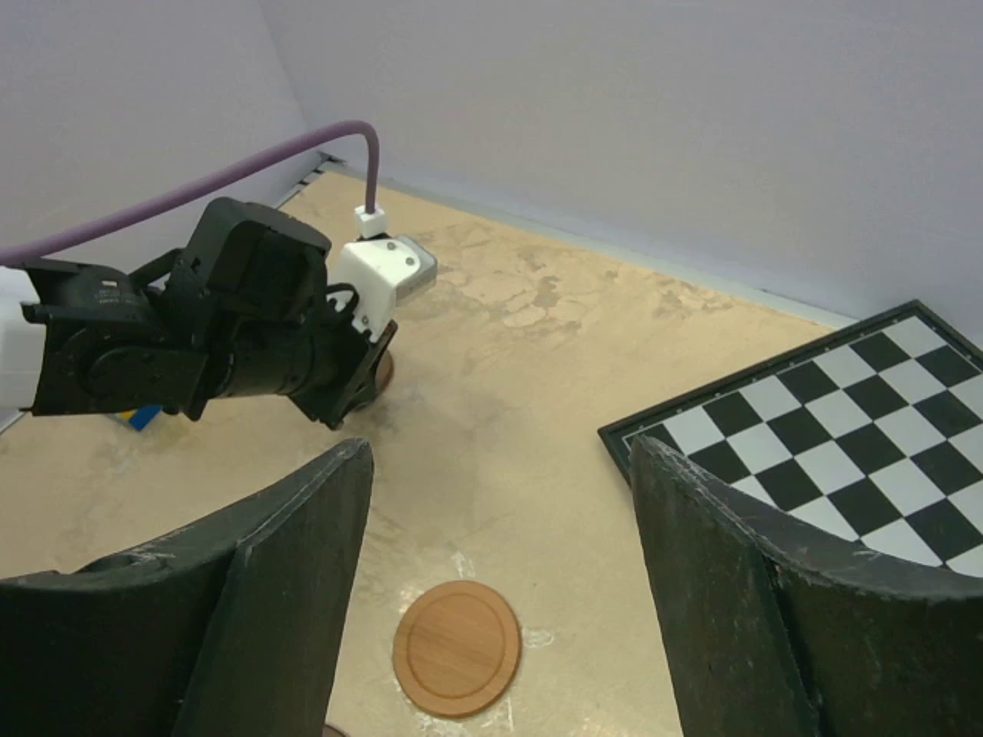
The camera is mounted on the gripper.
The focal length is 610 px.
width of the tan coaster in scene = 9.0 cm.
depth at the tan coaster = 41.8 cm.
